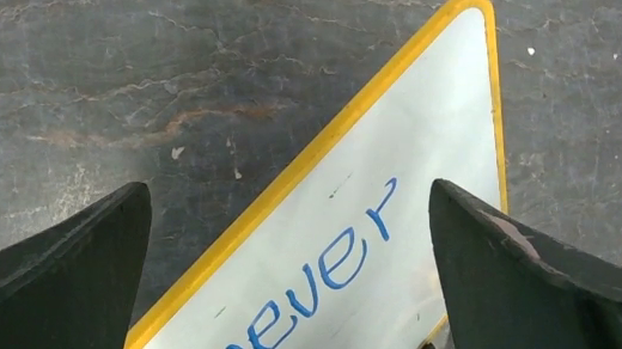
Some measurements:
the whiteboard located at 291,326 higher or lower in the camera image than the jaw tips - lower
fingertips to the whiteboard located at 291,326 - 11.9 centimeters
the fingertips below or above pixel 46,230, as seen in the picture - above
